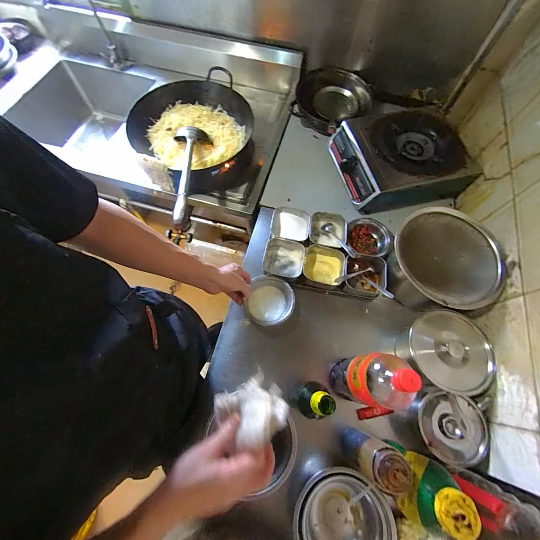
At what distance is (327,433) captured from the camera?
0.623m

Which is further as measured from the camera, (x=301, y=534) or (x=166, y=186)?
(x=166, y=186)

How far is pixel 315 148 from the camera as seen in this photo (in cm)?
91.0

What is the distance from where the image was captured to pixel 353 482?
0.518 m

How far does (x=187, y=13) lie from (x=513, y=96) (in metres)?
1.183

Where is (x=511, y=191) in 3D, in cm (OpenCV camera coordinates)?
(59.2, -19.2, 63.6)

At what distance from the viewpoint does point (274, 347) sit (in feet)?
2.178

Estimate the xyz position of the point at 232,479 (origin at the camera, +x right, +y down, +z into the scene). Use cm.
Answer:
(-4.9, 27.4, 33.9)

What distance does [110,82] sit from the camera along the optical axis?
4.086 ft

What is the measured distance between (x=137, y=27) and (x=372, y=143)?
109.8 cm

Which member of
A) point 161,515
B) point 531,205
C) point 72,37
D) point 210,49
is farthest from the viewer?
point 72,37

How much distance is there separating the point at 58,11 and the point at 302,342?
174.2 centimetres

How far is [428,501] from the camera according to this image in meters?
0.389

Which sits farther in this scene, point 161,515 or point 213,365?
point 213,365

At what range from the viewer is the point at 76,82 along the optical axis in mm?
1301

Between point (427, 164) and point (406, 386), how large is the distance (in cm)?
74.5

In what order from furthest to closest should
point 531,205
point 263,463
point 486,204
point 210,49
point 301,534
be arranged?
point 210,49 > point 486,204 > point 531,205 > point 301,534 > point 263,463

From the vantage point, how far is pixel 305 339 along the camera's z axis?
669 mm

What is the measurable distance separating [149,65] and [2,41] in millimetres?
694

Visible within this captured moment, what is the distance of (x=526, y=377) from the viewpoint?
493 millimetres

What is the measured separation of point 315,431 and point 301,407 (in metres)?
0.228

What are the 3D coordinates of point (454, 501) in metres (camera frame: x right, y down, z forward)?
(0.259, 0.325, 0.364)
